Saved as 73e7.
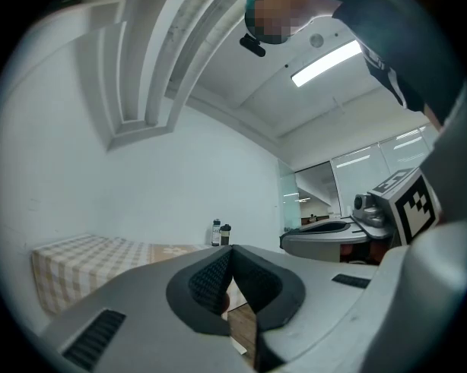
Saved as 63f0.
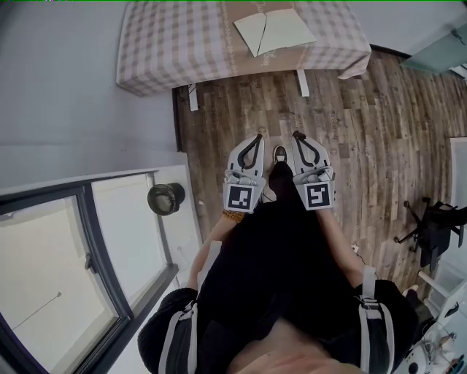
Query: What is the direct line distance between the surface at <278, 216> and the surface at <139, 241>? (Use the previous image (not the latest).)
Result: 6.4ft
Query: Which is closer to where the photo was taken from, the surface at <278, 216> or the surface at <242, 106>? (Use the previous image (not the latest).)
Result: The surface at <278, 216>
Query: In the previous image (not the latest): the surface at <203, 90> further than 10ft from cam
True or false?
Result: False
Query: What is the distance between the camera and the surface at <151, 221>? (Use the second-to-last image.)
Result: 2.7ft
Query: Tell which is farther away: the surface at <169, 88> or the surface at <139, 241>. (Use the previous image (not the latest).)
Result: The surface at <169, 88>
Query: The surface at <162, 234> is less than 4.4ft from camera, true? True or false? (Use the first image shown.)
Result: True
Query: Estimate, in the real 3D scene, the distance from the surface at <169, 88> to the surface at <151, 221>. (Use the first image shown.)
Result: 6.4ft
